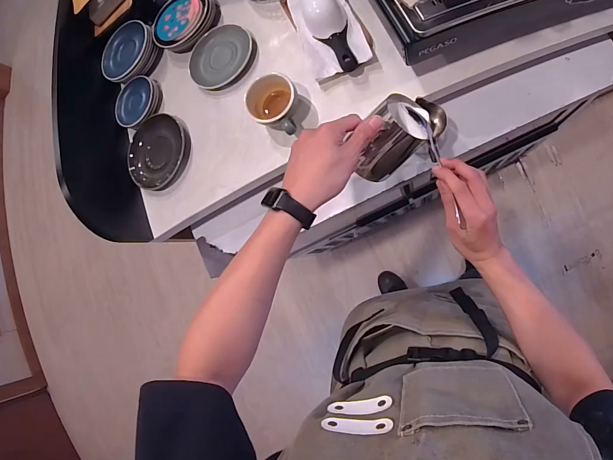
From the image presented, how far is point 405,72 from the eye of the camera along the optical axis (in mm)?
558

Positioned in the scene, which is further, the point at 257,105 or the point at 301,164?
the point at 257,105

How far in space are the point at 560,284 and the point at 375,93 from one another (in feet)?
3.855

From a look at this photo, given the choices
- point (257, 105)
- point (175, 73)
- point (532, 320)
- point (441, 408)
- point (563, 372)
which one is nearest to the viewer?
point (441, 408)

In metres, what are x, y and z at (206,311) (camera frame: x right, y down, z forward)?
(-0.108, 0.085, 0.374)

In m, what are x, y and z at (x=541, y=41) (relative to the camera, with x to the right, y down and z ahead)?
(0.404, -0.341, 0.493)

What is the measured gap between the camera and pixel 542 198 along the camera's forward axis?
123.8cm

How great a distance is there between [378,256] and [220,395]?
3.755ft

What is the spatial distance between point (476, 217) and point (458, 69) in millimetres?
282

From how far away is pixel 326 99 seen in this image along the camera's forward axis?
60.1 centimetres

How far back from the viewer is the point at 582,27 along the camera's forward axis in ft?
1.522

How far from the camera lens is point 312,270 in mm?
1537

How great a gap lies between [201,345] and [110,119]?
0.578 meters

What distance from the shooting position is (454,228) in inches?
17.52

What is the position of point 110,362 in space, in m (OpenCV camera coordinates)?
(-1.211, 0.780, 1.884)

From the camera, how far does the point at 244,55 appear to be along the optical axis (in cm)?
63.5

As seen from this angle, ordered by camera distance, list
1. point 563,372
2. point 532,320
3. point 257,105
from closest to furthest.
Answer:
point 563,372
point 532,320
point 257,105

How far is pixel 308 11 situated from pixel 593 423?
703 millimetres

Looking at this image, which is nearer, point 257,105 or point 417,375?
point 417,375

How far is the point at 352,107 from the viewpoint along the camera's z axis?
58.5 centimetres

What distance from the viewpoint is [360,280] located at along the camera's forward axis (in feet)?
4.743

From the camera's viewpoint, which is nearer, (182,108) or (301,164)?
(301,164)

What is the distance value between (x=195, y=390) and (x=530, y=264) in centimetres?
133.9
